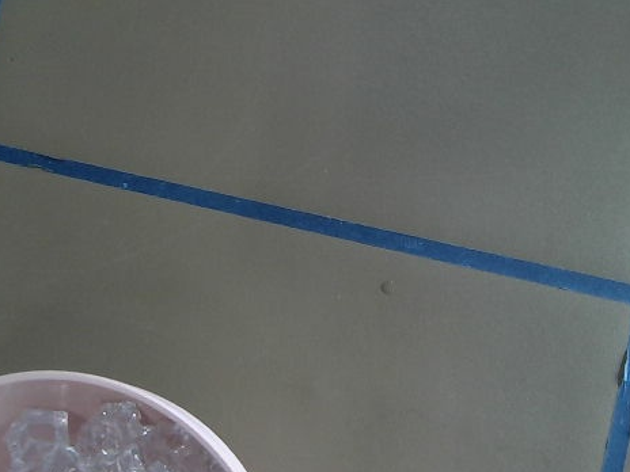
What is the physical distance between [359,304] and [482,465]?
10.5 centimetres

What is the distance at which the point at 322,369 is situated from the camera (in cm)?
33.9

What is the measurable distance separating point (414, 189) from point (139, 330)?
173 mm

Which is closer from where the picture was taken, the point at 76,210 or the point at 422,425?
the point at 422,425

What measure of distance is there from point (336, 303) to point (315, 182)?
69mm

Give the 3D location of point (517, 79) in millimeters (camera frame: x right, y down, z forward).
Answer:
(111, -85, 351)

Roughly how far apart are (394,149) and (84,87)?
187mm

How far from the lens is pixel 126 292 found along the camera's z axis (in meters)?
0.355

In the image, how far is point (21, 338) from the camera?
1.171 ft

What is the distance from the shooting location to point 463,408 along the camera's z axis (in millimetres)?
330

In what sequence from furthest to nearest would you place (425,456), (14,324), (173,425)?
(14,324), (425,456), (173,425)

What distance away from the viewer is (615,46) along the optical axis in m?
0.348

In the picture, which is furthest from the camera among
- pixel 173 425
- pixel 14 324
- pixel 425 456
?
pixel 14 324

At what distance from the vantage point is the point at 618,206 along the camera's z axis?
0.337 m

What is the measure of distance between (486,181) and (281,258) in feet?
0.391

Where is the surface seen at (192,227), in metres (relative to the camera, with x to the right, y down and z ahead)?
(-0.070, -0.005, 0.356)

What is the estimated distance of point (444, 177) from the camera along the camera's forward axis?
0.347m

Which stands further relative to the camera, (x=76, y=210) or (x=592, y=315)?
(x=76, y=210)

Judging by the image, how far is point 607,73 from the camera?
34.7cm

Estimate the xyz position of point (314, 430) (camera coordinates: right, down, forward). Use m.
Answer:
(0.000, 0.105, 0.335)

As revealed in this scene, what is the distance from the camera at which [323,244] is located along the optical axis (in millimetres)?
348

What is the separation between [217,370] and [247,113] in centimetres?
14.7

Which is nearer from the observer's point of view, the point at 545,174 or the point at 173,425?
the point at 173,425
